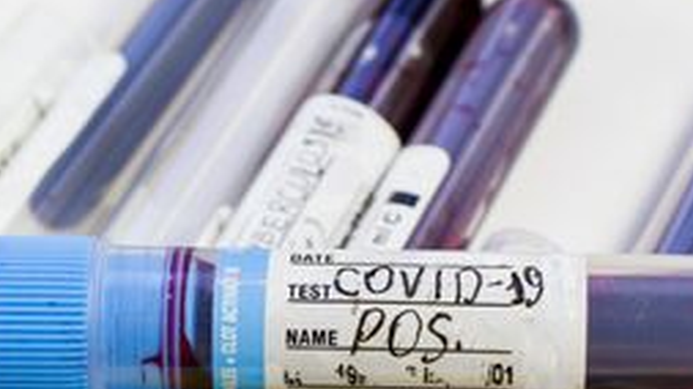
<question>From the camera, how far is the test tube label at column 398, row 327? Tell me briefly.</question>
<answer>Roughly 0.27 m from the viewpoint.</answer>
